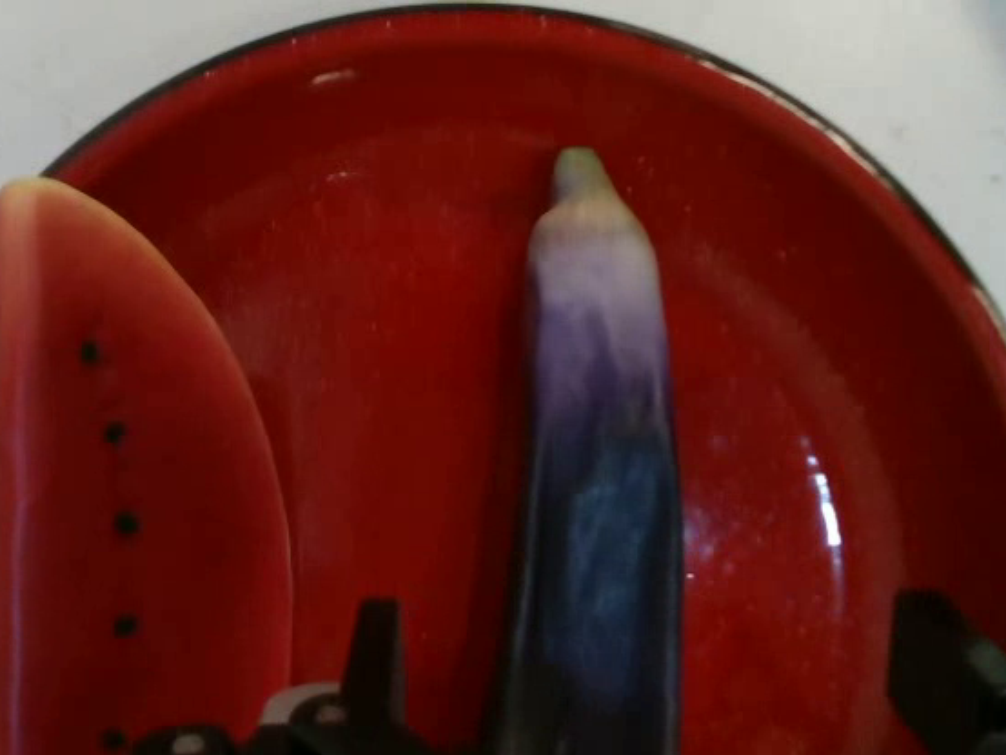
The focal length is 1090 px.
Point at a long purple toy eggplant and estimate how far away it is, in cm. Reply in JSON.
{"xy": [589, 694], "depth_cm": 20.7}
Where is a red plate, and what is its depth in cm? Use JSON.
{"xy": [338, 180], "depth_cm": 25.5}
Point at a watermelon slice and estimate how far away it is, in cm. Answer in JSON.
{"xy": [137, 590], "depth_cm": 19.4}
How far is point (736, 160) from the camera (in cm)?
23.8
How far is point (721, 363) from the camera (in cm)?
25.2
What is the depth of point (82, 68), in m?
0.276
